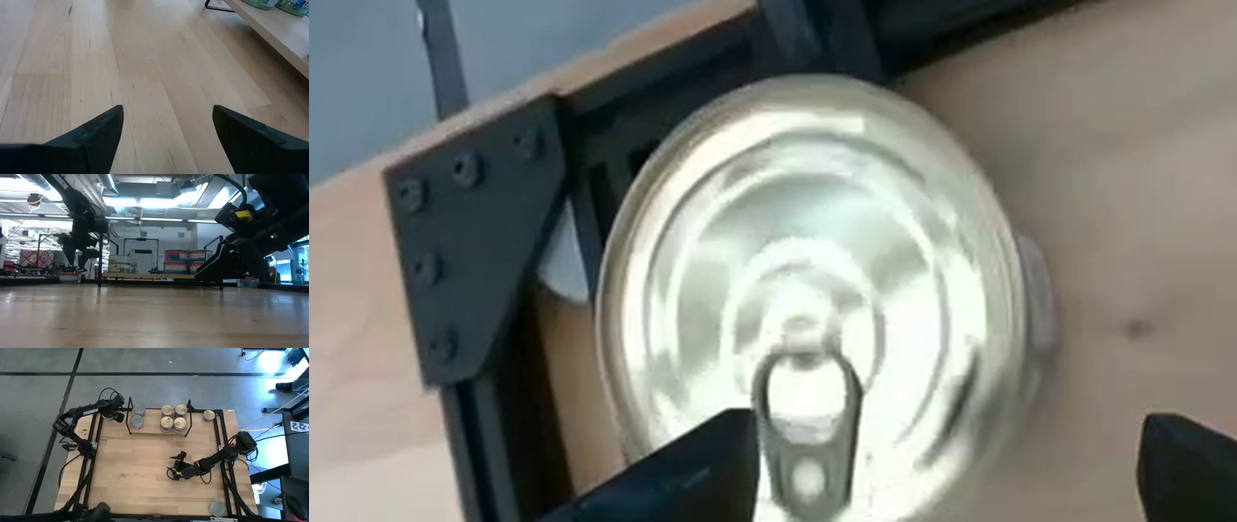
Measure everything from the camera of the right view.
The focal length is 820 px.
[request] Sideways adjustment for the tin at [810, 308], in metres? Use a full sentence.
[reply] The lateral move that lines the hand up with the tin at [810, 308] is 0.019 metres left.
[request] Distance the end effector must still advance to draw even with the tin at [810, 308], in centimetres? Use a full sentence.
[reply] The approach depth from the fingertips to the tin at [810, 308] is about 4.5 centimetres.
